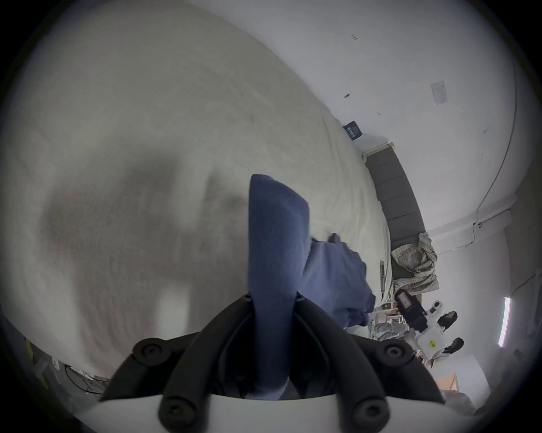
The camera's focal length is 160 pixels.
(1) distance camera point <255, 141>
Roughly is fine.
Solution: 0.22 m
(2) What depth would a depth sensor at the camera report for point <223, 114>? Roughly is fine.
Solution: 0.19 m
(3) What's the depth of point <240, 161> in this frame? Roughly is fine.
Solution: 0.19 m
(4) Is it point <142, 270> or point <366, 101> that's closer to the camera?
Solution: Point <142, 270>
